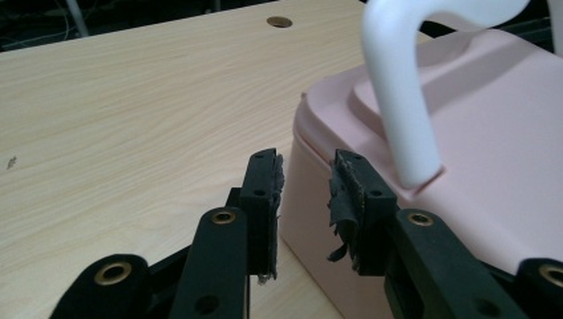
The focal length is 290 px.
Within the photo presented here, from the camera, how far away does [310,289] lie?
0.753 feet

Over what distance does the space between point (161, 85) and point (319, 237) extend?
0.974 feet

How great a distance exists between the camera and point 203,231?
66mm

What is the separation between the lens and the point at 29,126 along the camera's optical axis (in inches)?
12.03

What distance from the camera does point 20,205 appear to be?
0.247 metres

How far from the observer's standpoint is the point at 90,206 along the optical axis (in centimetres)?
25.4

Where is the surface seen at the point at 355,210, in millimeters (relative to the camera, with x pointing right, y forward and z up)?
(21, 81, -15)

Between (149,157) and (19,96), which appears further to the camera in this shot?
(19,96)

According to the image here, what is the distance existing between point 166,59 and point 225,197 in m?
0.259

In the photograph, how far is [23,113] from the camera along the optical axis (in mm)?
317

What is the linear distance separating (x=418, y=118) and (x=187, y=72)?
35.4cm

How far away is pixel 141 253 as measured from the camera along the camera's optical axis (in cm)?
23.2

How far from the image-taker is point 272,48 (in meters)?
0.475

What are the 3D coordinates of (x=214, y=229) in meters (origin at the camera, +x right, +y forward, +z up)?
(-0.015, 0.067, -0.016)

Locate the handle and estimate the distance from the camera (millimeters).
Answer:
[401,100], 122 millimeters

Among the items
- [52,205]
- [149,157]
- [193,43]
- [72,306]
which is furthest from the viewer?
[193,43]

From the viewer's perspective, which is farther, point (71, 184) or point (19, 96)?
point (19, 96)

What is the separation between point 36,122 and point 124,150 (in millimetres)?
108
